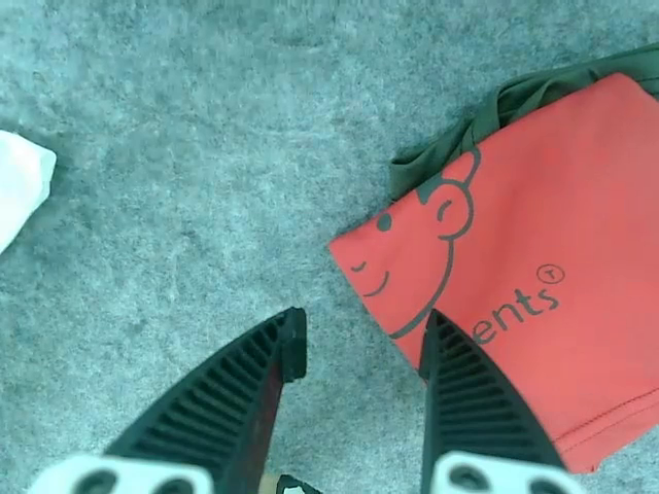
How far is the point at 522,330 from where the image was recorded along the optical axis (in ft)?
0.744

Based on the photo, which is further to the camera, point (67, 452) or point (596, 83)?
point (67, 452)

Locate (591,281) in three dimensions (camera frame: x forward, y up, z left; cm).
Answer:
(20.8, -1.5, -11.2)

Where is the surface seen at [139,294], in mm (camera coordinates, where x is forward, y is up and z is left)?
(250, -25, 107)

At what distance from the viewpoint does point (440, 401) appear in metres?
0.096

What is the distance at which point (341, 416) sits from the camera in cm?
27.2

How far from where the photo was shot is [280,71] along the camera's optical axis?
222mm

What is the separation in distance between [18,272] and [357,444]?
211 mm

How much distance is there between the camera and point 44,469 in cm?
27.8

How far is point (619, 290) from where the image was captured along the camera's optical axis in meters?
0.208

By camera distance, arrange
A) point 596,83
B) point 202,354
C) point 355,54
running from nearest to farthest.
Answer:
point 596,83, point 355,54, point 202,354

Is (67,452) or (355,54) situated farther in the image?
(67,452)

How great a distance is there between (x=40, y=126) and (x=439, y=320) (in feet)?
0.701

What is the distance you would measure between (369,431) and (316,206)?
0.139m

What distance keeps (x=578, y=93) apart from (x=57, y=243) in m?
0.256

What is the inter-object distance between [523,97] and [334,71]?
0.087m

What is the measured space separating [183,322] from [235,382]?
0.167 metres

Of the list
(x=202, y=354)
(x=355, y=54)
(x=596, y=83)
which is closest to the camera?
(x=596, y=83)

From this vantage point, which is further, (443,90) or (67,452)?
(67,452)

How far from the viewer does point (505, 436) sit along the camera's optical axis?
85 mm

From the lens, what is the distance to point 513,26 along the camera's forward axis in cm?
22.0

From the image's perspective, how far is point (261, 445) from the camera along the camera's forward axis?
0.332 feet

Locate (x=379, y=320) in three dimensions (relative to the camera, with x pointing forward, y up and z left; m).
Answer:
(0.230, -0.036, -0.020)
